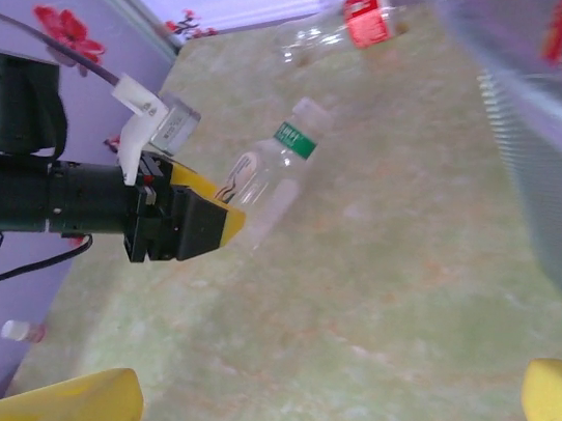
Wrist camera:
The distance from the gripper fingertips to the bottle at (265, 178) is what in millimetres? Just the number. 302
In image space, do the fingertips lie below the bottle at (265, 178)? yes
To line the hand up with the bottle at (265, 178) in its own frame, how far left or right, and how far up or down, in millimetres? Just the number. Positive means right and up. -56, -47
